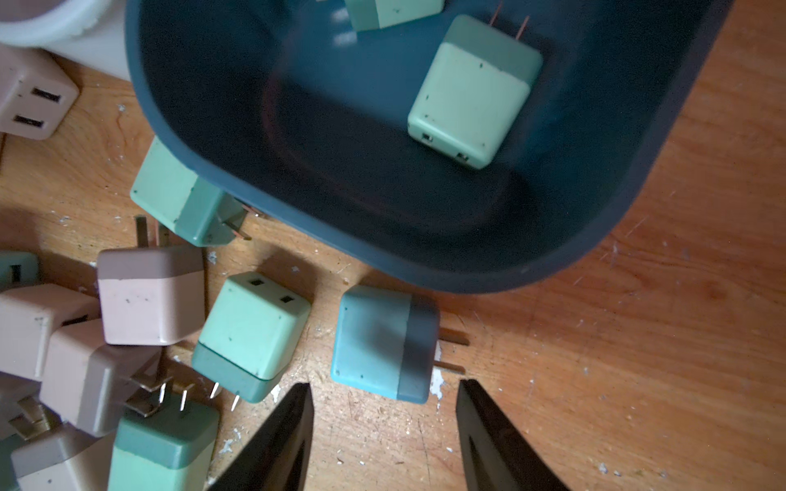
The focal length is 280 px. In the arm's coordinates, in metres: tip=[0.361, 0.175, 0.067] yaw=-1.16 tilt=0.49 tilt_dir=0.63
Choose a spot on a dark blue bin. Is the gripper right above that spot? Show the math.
Dark blue bin: pixel (276, 97)
Where the gripper would land: (393, 362)
Offset right in the picture ≈ -0.064 m
Offset up in the picture ≈ 0.121 m
Picture right, in the arm's axes = (cos(yaw), sin(yaw)) = (cos(-1.16), sin(-1.16)) = (0.399, -0.917)
Picture up, in the arm's axes = (-sin(yaw), cos(yaw)) = (0.917, 0.399)
Move = offset right · picture right + offset up · picture up = -0.064 · (0.399, -0.917) + 0.121 · (0.917, 0.399) = (0.085, 0.107) m
Target = tip + move = (0.361, 0.175) + (0.085, 0.107) = (0.446, 0.282) m
Distance to move = √(0.085² + 0.107²) = 0.137 m
Lined up (within 0.02 m)? 0.137 ≥ 0.02, so no
